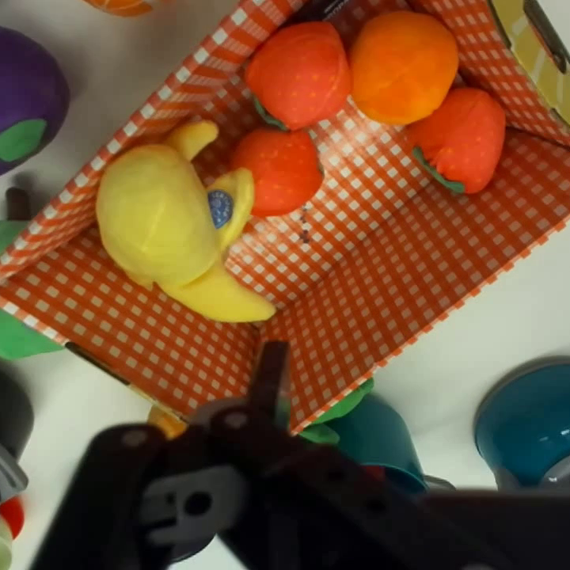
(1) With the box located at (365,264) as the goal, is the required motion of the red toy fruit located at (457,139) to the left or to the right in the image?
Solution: left
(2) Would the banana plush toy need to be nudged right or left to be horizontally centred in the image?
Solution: right
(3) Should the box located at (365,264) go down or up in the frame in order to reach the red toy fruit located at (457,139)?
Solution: up
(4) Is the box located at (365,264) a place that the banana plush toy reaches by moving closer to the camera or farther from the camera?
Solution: farther
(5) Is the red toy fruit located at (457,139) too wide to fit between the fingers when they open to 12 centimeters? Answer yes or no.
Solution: No.
